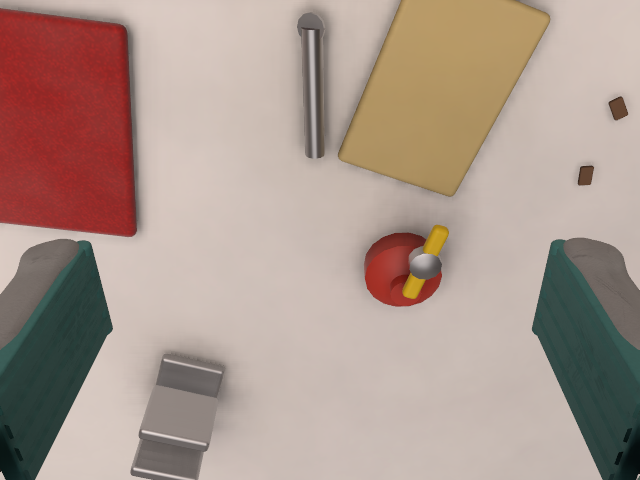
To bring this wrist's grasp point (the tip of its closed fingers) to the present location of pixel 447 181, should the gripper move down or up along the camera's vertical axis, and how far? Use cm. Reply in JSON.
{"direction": "up", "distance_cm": 4.6}

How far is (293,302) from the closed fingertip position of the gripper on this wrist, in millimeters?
315

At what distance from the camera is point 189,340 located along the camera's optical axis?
1.545ft

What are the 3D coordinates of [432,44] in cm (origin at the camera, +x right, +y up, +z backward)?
(6.2, 10.7, -33.6)

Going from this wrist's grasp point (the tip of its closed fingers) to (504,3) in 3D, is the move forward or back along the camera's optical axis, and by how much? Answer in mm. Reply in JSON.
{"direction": "forward", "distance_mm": 187}

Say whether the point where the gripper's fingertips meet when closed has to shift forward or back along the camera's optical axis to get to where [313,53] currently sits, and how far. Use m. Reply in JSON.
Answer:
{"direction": "forward", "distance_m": 0.199}

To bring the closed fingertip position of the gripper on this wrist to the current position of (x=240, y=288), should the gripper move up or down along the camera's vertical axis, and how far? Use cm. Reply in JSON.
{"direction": "down", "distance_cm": 2.5}

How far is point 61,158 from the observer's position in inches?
14.78

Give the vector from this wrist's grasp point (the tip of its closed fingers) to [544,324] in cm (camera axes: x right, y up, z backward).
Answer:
(4.9, -0.9, 0.3)

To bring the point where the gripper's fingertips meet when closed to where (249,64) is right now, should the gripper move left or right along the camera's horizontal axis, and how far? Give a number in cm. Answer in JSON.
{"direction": "left", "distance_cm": 4.0}

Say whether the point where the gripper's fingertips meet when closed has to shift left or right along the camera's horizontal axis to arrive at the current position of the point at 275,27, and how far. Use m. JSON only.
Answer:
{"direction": "left", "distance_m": 0.025}

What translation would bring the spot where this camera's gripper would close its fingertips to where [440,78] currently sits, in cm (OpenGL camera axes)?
(6.8, 10.1, -21.0)

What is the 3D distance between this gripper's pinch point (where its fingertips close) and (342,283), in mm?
303

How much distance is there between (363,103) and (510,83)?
84mm

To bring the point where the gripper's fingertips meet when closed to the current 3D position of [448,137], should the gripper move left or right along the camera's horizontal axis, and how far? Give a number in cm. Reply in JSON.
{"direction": "right", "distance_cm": 7.7}

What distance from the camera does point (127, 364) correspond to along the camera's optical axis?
1.596ft

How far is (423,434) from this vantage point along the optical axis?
1.731 ft

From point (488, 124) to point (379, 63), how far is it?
0.075 metres

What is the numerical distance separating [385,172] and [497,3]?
0.113 meters

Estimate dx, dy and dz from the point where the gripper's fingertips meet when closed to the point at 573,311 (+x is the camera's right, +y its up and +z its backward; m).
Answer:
(0.048, -0.004, 0.020)
